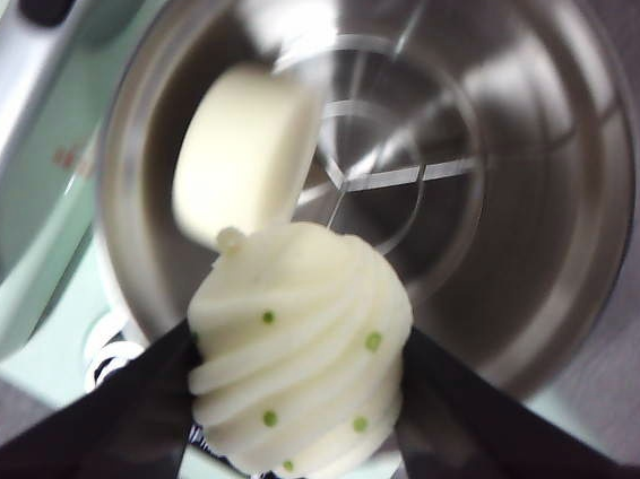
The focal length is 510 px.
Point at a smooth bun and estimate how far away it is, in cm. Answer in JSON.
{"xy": [244, 150], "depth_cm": 15.7}
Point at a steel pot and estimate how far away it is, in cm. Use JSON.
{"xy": [553, 85], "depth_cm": 16.4}
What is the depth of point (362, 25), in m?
0.224
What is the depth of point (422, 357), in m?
0.096
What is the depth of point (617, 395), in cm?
29.7
